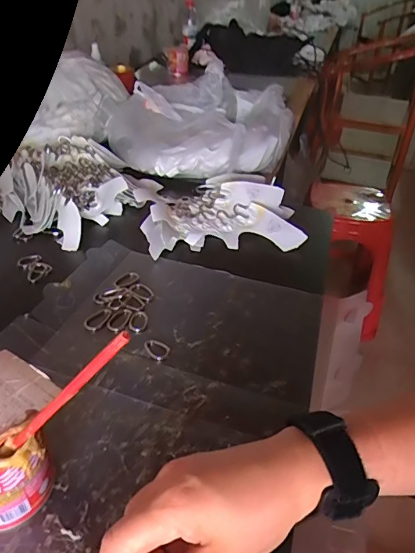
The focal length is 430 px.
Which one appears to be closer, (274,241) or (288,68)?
(274,241)

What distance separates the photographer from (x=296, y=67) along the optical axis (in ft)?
5.190

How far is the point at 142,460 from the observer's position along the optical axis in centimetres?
33.2

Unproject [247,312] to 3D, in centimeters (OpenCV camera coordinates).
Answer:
(4.4, 3.9, 47.2)

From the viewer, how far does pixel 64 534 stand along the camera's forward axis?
0.946ft

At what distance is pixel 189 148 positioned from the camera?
72.3cm

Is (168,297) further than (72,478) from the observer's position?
Yes

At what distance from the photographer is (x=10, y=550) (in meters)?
0.281

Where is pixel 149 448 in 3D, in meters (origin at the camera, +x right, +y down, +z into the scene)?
(-0.045, 0.136, 0.339)

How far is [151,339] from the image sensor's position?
43.6 centimetres

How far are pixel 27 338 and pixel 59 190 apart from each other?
24.9 centimetres

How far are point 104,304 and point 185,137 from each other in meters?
0.391

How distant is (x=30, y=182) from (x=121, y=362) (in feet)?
1.156

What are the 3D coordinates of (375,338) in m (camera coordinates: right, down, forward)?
(0.631, 0.235, 1.621)

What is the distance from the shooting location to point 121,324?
0.455 meters

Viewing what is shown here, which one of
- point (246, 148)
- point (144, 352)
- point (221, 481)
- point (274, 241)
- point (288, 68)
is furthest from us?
point (288, 68)

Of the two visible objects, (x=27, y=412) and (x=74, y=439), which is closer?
(x=27, y=412)

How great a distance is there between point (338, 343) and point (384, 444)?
0.609ft

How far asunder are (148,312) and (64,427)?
0.518ft

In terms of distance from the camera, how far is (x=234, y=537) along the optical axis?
0.229 meters

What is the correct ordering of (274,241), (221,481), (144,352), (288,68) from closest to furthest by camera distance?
1. (221,481)
2. (144,352)
3. (274,241)
4. (288,68)

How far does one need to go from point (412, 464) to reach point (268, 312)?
246 millimetres

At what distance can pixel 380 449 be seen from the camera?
24.4 cm
